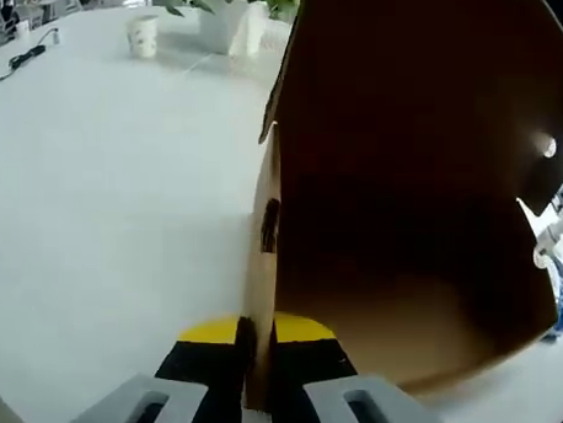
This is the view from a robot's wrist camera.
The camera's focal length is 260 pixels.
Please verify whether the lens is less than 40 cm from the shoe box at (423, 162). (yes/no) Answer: Yes
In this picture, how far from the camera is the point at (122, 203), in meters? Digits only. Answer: 0.196
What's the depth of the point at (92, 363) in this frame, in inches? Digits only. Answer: 4.5
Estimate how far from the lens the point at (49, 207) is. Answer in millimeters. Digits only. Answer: 169
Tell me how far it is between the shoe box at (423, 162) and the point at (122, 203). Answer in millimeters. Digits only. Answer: 249
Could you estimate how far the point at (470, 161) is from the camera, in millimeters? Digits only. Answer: 175
